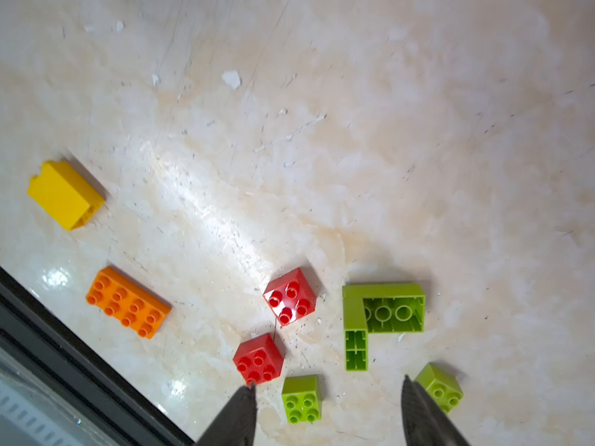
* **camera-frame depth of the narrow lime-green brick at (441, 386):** 243 millimetres
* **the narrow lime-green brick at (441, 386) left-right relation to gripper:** right
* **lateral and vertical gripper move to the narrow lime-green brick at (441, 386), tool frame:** right by 97 millimetres, down by 126 millimetres
